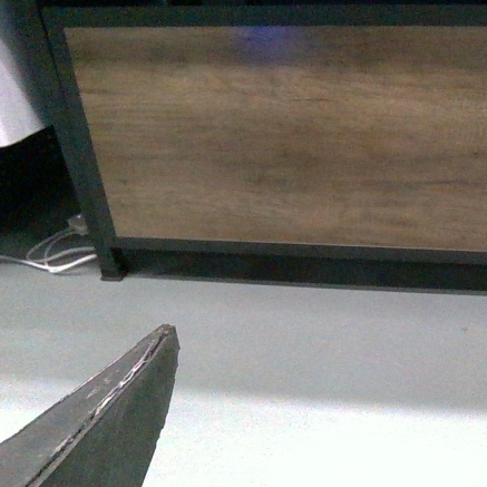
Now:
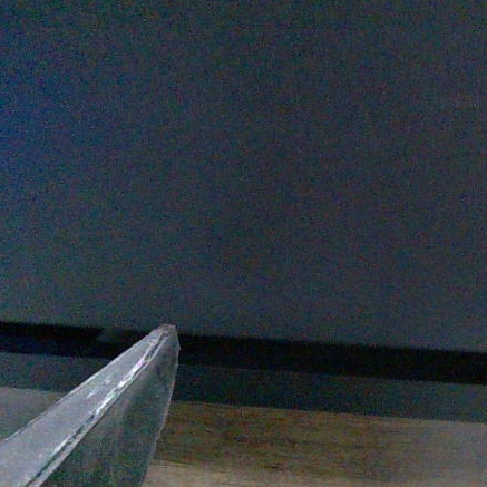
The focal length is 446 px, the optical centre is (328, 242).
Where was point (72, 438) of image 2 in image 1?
on the gripper
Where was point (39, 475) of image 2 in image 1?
on the gripper
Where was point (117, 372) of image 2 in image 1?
on the gripper
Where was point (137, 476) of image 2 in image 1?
on the gripper
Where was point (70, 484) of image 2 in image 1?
on the gripper
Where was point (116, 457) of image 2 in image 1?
on the gripper
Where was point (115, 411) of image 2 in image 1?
on the gripper
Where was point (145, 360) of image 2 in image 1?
on the gripper
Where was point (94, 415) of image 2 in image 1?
on the gripper
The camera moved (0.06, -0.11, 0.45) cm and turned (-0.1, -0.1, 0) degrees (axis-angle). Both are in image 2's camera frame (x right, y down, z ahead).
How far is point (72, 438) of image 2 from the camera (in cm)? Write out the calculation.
In image 1: it moves with the camera, so can't triangulate
Depth by eye: about 6.5 cm
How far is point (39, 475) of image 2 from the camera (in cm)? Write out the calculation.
In image 1: it moves with the camera, so can't triangulate
Depth by eye: about 5.9 cm
